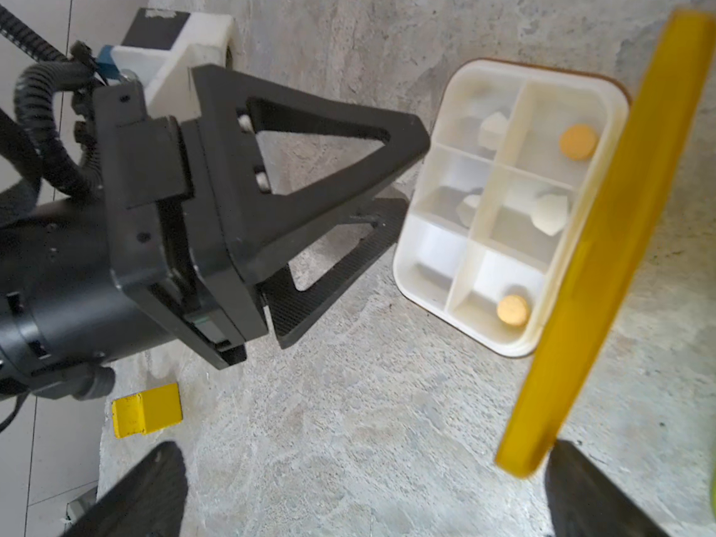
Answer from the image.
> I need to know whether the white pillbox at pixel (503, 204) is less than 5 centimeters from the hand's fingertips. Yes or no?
no
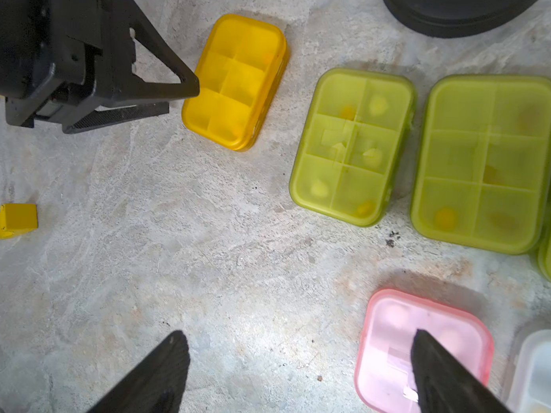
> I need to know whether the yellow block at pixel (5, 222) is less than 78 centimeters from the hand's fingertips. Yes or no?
yes
